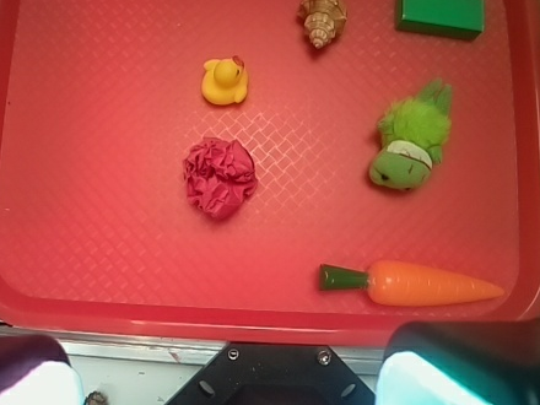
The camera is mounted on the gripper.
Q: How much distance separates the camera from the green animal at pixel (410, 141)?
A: Somewhere near 10.6 inches.
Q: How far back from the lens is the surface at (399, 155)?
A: Roughly 10.5 inches from the viewpoint.
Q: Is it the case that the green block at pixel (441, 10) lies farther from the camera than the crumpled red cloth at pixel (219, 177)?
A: yes
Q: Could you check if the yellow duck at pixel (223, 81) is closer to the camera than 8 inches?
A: no
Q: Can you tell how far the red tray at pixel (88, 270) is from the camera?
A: The red tray at pixel (88, 270) sits about 10.5 inches away.
